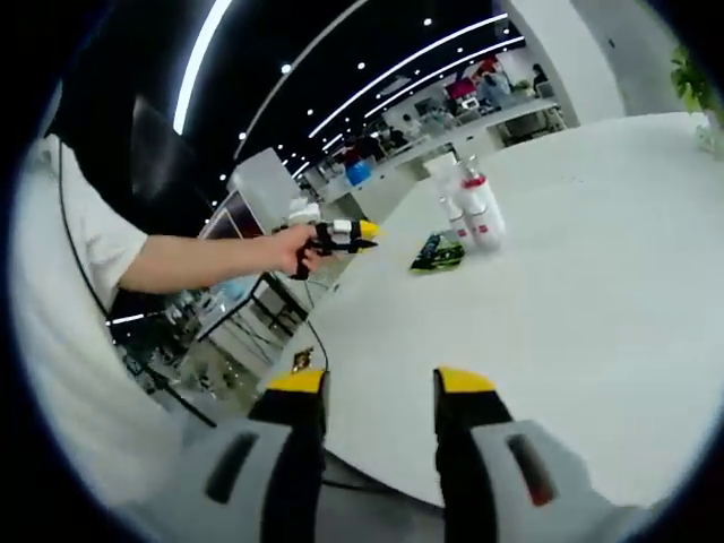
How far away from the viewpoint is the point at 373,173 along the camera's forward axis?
337.3cm

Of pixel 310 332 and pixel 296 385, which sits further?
pixel 310 332

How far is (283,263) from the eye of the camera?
364 millimetres

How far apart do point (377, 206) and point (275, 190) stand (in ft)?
8.233

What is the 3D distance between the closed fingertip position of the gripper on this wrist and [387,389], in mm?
197

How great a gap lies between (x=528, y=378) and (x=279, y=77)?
3.954 metres

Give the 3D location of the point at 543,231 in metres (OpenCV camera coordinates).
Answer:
(0.293, -0.059, 0.345)

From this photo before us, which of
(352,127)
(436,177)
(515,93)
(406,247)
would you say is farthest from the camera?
(352,127)

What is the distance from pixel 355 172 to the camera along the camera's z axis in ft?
10.163

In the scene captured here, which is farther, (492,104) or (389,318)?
(492,104)

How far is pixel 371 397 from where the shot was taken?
29.1 cm

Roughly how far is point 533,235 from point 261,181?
4.895 meters

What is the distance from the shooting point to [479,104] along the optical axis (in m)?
3.670

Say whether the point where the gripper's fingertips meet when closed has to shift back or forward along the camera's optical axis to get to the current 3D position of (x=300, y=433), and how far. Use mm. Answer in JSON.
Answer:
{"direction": "back", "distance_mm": 68}

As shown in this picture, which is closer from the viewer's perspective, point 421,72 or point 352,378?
point 352,378

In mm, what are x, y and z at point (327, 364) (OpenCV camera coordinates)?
(-95, 186, 404)

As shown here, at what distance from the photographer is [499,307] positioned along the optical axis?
0.957 ft

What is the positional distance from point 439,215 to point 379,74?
200.96 inches

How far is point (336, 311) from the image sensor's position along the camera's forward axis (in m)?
0.553

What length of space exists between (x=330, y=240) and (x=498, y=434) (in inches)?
15.91

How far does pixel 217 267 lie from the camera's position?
0.286m

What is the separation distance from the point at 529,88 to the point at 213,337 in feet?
17.107

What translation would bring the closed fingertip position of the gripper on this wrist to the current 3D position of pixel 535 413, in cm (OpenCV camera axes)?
(13.7, 8.6, 2.6)

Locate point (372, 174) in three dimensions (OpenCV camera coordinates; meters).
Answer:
(-0.087, -1.291, 3.233)

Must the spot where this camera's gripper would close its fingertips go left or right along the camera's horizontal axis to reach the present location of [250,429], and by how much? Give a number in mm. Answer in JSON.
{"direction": "left", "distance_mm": 53}

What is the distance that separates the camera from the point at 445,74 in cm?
407.1

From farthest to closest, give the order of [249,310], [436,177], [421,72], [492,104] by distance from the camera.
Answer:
1. [421,72]
2. [492,104]
3. [249,310]
4. [436,177]
